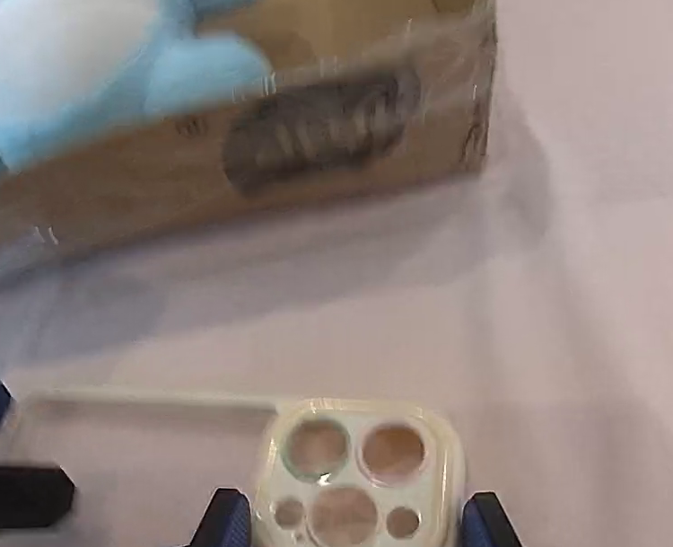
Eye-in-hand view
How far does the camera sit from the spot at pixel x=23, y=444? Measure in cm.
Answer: Approximately 16.5 centimetres.
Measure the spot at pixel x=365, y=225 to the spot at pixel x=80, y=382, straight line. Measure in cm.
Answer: Somewhere around 11.7 centimetres.
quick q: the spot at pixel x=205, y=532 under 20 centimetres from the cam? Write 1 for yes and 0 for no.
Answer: 1
